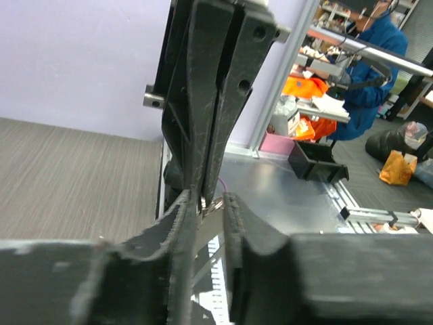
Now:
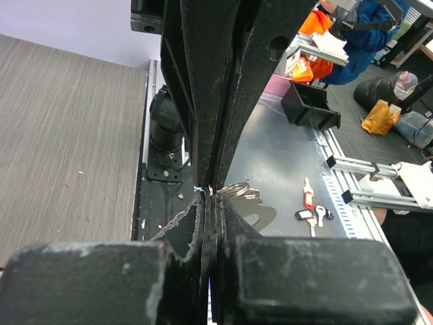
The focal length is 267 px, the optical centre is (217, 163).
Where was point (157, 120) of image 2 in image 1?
[171, 184]
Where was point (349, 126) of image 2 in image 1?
[366, 179]
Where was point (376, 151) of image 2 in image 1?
[400, 202]
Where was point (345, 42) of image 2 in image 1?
[343, 101]
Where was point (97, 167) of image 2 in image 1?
[116, 232]
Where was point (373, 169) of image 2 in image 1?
[391, 218]
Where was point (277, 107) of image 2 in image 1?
[285, 165]
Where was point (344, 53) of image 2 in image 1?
[344, 111]
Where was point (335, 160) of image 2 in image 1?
[348, 211]
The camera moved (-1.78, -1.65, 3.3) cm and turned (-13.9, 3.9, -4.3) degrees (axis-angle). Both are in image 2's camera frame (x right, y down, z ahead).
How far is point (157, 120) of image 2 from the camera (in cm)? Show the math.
Match in image 1: (171, 184)
Lens distortion: small
Without the rotation = (171, 184) rotated by (13.9, -3.9, 4.3) degrees = (152, 114)
Disparity in y = 114 - 120 = -6 px, too small to triangulate
Estimated depth: about 46.9 cm
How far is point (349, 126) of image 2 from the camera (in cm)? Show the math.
Match in image 1: (366, 179)
Lens distortion: small
Without the rotation = (366, 179) rotated by (13.9, -3.9, 4.3) degrees = (345, 125)
Disparity in x = 345 - 349 = -4 px, too small to triangulate
Estimated depth: about 274.4 cm
